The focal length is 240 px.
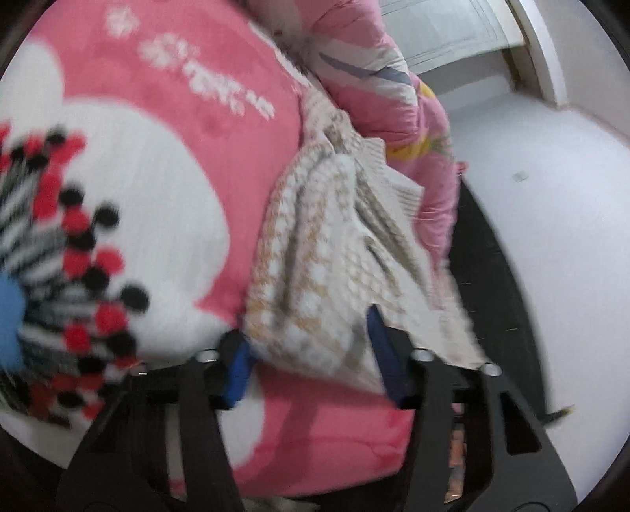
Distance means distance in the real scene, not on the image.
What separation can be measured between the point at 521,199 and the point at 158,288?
169.6 centimetres

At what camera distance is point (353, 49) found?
15.03 inches

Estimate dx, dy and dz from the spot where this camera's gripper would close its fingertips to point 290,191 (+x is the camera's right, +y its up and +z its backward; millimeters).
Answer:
(-16, 71, -13)

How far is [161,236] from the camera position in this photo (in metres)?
0.074

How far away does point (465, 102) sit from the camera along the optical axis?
6.939 feet

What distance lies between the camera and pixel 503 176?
4.184 ft

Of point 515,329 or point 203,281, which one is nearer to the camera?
point 203,281

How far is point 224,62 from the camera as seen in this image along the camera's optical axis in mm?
150

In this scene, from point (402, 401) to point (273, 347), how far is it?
0.054m

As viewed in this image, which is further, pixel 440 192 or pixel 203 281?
pixel 440 192

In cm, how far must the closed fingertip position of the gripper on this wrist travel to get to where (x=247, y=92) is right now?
18.1

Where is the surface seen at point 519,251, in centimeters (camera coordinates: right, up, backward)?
(104.7, 0.0, -93.2)

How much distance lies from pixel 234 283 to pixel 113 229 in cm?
5.6

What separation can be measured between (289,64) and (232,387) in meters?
0.510

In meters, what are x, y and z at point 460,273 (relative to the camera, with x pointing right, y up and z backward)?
(0.719, -0.108, -1.057)

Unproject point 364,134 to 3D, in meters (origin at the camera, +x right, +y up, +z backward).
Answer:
(0.128, 0.315, -0.588)

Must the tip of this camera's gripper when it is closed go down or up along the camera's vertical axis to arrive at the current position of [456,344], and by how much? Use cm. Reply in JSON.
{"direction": "down", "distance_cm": 27.5}

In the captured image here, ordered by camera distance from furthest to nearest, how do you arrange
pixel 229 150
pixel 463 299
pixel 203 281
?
pixel 463 299 > pixel 229 150 > pixel 203 281

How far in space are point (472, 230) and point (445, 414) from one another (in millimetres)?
1396

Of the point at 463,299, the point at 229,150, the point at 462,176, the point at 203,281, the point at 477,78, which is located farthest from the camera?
the point at 477,78

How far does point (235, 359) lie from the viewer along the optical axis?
0.074 meters

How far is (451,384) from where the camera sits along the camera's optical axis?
6.0cm

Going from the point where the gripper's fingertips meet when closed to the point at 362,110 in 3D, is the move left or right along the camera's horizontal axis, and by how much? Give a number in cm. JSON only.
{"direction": "right", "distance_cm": 11.4}

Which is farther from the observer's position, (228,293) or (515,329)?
(515,329)

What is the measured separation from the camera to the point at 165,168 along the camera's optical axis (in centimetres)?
8.3

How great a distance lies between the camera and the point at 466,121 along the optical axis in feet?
6.466

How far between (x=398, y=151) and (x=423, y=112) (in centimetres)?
14.8
